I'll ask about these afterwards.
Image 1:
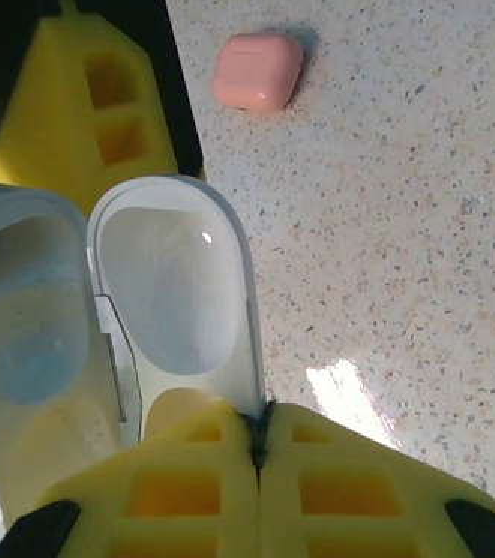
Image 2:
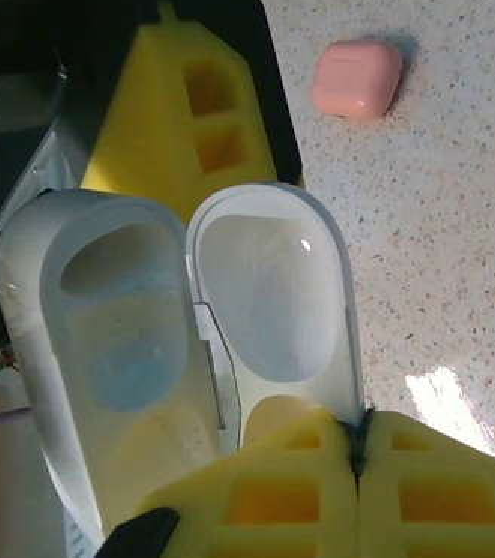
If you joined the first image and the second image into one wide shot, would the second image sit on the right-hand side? no
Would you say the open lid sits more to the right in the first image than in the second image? no
